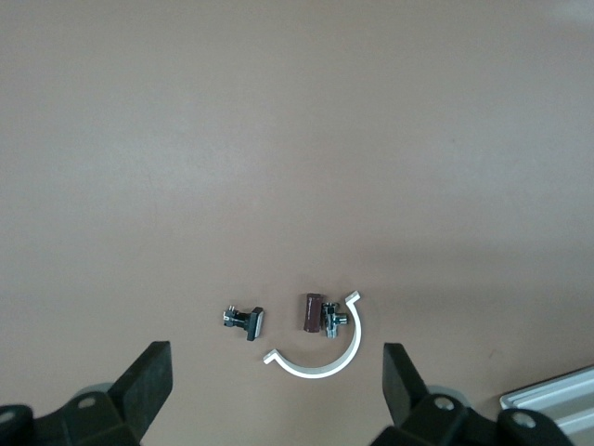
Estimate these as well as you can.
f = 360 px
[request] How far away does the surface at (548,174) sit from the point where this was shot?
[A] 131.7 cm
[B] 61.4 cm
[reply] B
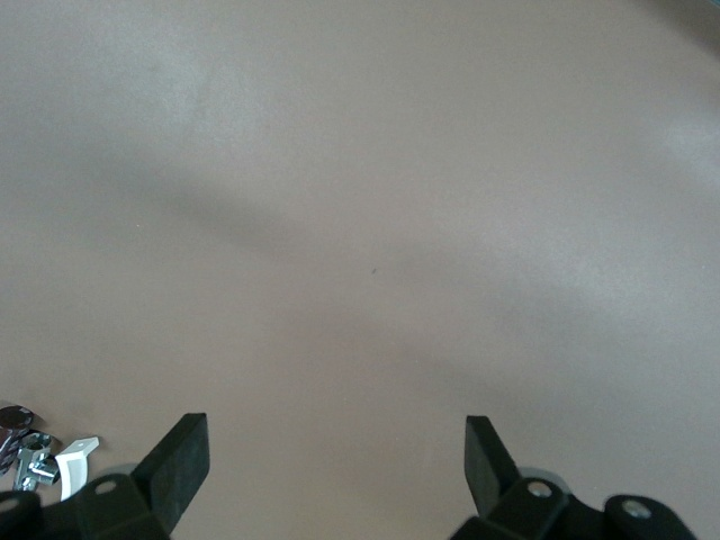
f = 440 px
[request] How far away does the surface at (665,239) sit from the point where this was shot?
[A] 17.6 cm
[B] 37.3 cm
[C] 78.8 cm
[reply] B
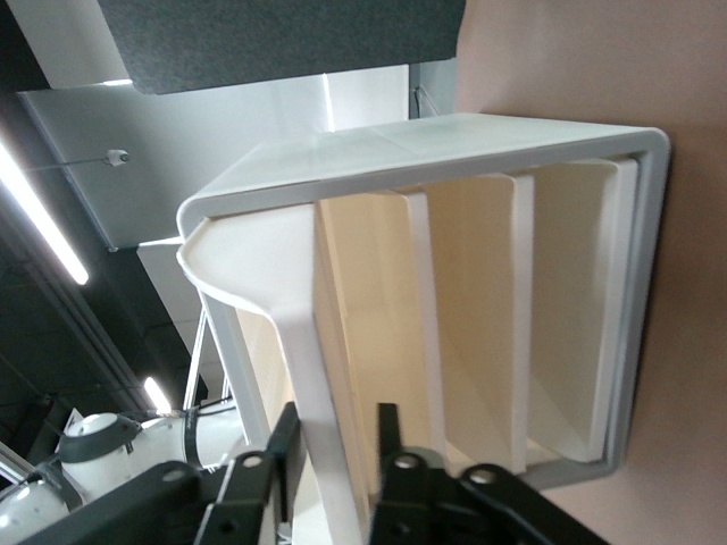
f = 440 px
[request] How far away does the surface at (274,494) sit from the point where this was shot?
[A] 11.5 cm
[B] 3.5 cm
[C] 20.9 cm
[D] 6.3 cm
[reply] A
